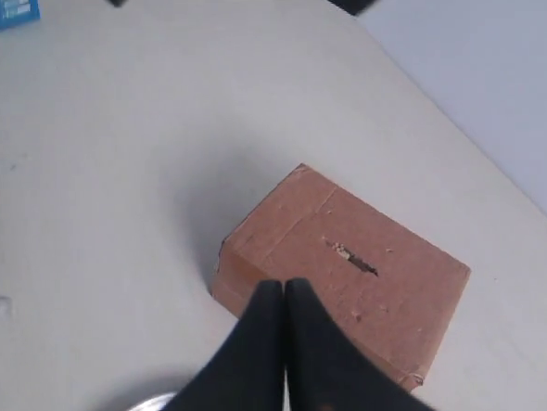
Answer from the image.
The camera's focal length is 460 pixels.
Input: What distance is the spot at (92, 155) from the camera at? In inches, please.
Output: 22.4
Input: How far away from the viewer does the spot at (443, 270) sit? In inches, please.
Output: 16.9
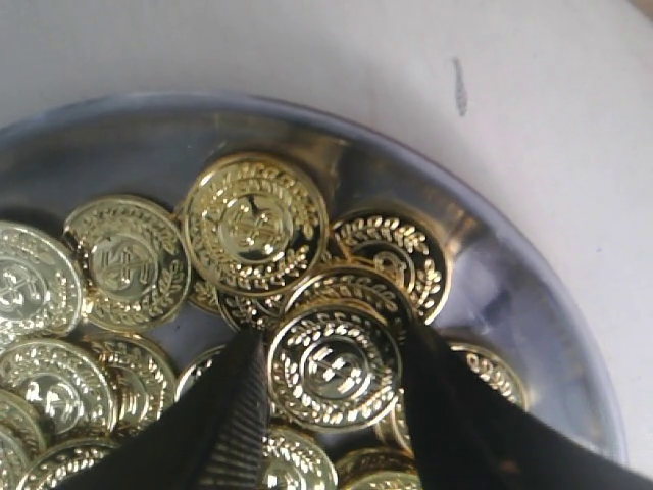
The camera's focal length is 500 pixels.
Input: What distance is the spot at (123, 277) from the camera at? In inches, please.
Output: 4.9
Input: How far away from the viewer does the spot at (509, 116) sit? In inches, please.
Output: 4.9
